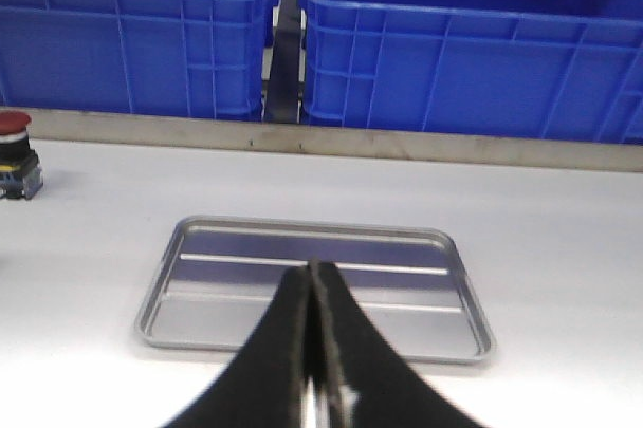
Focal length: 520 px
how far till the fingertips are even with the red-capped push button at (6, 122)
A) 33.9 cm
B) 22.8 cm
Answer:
A) 33.9 cm
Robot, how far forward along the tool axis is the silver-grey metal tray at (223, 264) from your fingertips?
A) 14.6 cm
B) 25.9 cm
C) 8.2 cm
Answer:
B) 25.9 cm
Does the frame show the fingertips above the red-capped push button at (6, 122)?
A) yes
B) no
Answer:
B) no
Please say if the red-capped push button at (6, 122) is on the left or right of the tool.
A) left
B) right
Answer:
A) left
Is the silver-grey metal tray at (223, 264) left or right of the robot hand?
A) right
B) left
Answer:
B) left
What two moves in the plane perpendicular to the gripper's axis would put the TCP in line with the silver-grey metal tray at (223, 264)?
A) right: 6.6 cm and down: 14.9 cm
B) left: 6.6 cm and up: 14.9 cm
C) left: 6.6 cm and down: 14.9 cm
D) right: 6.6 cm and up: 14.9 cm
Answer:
C) left: 6.6 cm and down: 14.9 cm
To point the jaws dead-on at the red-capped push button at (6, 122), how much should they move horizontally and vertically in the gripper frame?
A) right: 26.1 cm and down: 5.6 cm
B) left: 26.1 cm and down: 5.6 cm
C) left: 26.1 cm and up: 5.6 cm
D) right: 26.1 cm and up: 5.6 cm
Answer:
B) left: 26.1 cm and down: 5.6 cm
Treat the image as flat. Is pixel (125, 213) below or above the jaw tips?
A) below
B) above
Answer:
B) above
